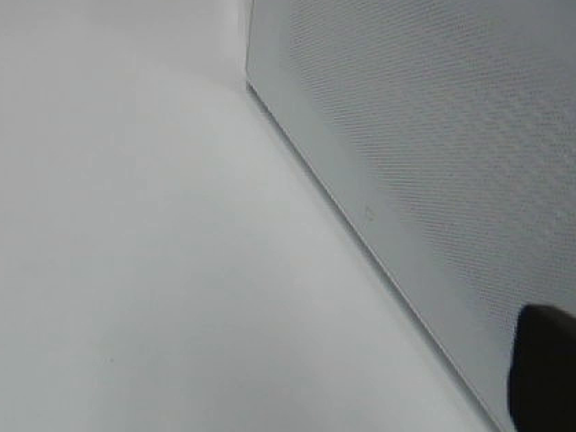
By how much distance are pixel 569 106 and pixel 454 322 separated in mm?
158

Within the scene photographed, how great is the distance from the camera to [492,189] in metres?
0.309

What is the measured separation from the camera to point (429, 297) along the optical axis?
1.294 feet

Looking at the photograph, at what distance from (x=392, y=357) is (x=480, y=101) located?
16.0cm

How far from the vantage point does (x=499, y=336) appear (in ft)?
1.123

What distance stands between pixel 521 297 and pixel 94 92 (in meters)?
0.340

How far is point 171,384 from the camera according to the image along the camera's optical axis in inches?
14.39

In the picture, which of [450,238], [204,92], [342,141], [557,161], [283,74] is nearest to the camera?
[557,161]

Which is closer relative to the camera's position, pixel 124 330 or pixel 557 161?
pixel 557 161

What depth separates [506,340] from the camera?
1.102ft

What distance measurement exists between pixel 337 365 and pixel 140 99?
0.822 feet

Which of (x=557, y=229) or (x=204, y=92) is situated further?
(x=204, y=92)

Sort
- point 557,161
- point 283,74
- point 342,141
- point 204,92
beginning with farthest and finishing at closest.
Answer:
1. point 204,92
2. point 283,74
3. point 342,141
4. point 557,161

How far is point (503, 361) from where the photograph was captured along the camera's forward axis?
1.128 feet

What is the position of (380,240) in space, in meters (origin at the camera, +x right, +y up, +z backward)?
(0.056, -0.015, -0.421)

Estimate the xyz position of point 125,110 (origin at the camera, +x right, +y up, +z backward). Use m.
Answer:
(-0.121, 0.078, -0.495)

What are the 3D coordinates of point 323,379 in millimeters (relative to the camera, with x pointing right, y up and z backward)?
(19, -88, -377)

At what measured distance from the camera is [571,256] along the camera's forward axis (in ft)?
0.917

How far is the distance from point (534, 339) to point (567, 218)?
173mm

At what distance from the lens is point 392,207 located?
0.392 meters

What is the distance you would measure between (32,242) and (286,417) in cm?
18.8

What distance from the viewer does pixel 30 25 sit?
54.9 centimetres

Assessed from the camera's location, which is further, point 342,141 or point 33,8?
point 33,8
